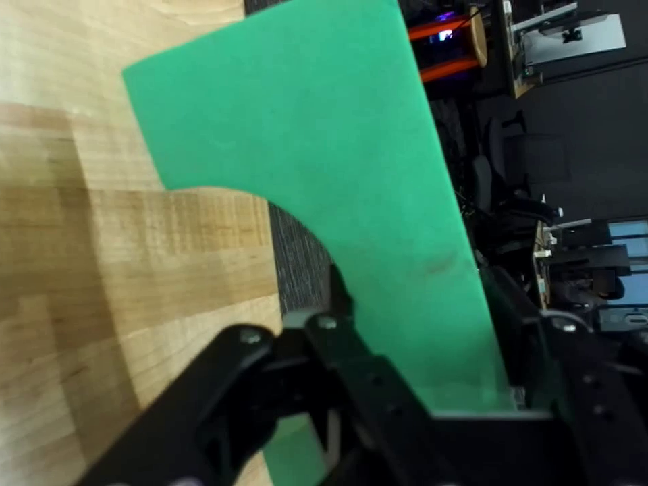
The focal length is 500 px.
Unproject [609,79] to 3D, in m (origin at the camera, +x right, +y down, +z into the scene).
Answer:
(2.390, -1.370, 4.125)

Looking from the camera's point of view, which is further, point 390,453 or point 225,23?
point 225,23

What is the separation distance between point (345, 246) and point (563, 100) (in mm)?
4844

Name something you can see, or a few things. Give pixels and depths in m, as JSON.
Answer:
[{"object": "green block", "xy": [327, 148], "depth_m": 0.136}]

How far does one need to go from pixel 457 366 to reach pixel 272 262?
14.2 cm

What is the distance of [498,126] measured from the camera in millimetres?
4595

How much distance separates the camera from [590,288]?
4.695 meters

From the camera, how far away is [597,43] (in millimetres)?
3752

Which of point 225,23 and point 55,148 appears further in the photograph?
point 225,23

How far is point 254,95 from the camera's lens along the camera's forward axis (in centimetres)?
13.7

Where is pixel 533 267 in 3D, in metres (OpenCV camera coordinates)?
(1.802, 0.212, 4.241)

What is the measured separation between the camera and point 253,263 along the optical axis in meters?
0.249

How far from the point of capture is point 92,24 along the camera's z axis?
181 millimetres

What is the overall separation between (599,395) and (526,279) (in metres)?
4.530

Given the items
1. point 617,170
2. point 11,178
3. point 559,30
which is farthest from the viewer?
point 617,170

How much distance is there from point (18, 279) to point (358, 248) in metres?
0.102

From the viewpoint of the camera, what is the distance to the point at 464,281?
0.135 metres

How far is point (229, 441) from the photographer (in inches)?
3.97
